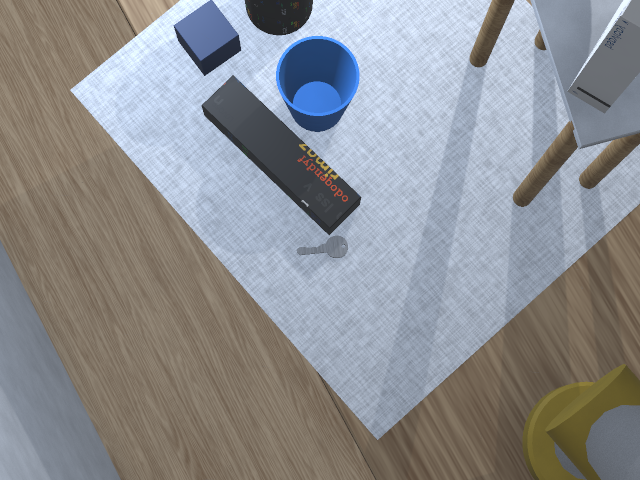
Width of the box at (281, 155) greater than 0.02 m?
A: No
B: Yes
B
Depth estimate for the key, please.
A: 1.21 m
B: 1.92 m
A
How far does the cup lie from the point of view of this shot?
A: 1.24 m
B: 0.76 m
A
